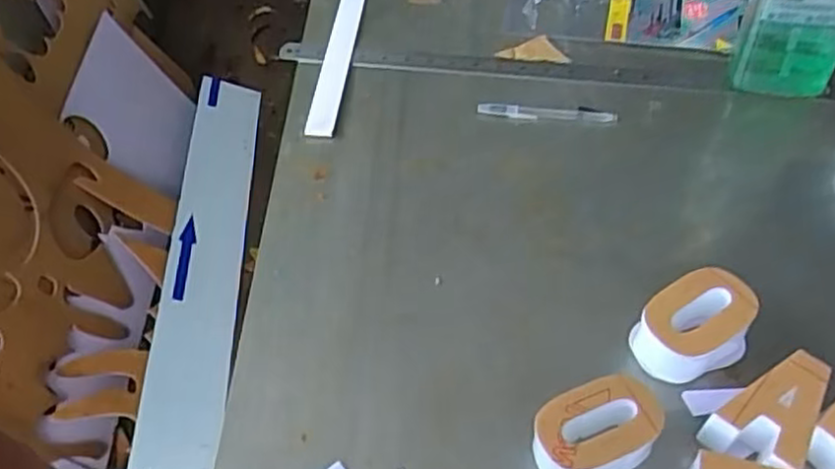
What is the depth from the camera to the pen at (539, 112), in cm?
73.4
